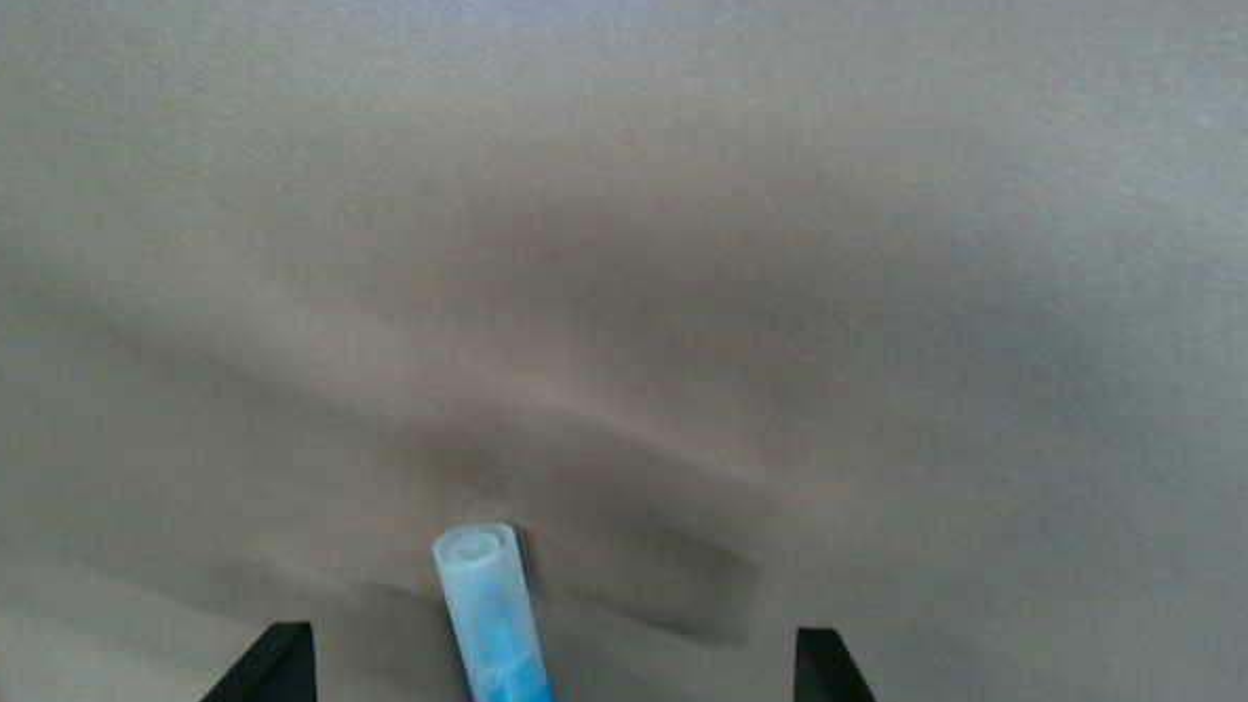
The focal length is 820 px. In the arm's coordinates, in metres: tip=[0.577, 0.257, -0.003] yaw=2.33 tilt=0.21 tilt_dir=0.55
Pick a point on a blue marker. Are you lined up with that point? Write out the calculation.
Blue marker: pixel (507, 688)
Going straight down, the gripper lands at: (565, 640)
Error right in the image ≈ -0.010 m
Error up in the image ≈ -0.005 m
Image right, in the arm's axes = (cos(yaw), sin(yaw)) = (cos(2.33), sin(2.33)) = (-0.688, 0.725)
Image up, in the arm's axes = (-sin(yaw), cos(yaw)) = (-0.725, -0.688)
Move = error right * image right + error up * image up = -0.010 * (-0.688, 0.725) + (-0.005) * (-0.725, -0.688) = (0.011, -0.004) m
Target = tip + move = (0.577, 0.257) + (0.011, -0.004) = (0.588, 0.253) m
Distance to move = sqrt(0.011^2 + (-0.004)^2) = 0.012 m
Lined up (within 0.02 m)? 0.012 < 0.02, so yes
